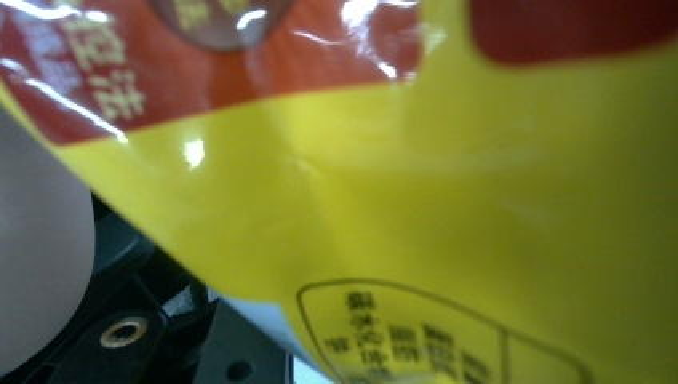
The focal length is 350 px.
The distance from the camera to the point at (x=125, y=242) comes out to 26.8 centimetres.
